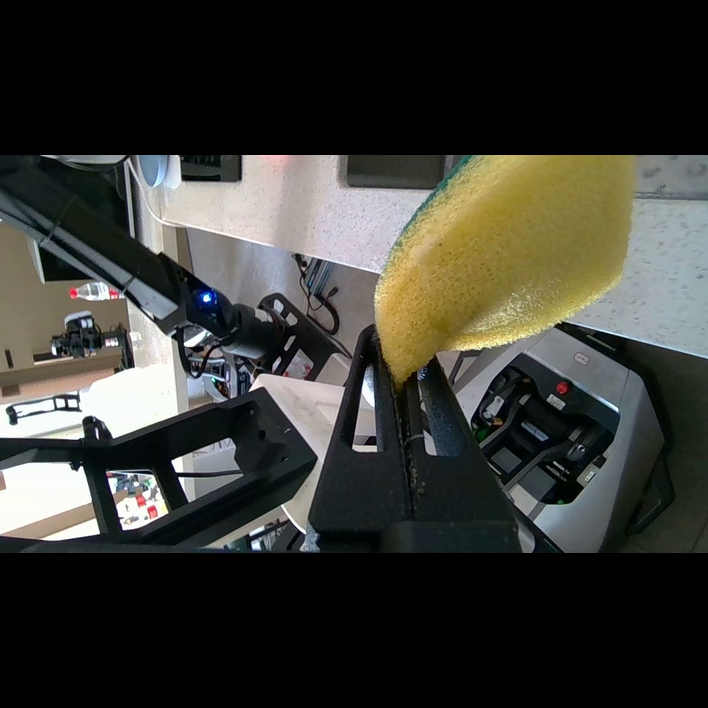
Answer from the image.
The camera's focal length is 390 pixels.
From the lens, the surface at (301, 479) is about 29 centimeters away.
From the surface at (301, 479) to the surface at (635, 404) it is 84 centimeters.
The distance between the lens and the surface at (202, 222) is 90 centimeters.
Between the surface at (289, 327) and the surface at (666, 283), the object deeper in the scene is the surface at (289, 327).
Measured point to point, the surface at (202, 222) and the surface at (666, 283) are 89 centimeters apart.
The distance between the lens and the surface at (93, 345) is 210 centimeters.
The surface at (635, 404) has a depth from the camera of 83 centimeters.
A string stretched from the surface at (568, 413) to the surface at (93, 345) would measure 228 centimeters.
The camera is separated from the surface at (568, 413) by 95 centimeters.
